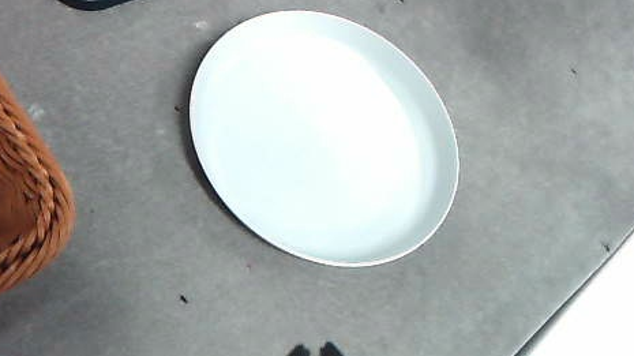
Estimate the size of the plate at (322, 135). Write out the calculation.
Physical span ≈ 18.9 cm
Edge pixels: (222, 37), (425, 240)
Span in the image = √((425 - 222)² + (240 - 37)²) = 287 px
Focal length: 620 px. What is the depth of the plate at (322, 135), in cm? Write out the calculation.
Distance = focal length · physical span / span in the image = 620 · 18.9 / 287 = 40.8 cm
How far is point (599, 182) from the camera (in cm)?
50.0
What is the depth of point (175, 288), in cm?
34.8
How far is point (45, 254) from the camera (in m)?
0.271
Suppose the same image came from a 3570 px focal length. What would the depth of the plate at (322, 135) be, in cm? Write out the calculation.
Distance = focal length · physical span / span in the image = 3570 · 18.9 / 287 = 235.1 cm
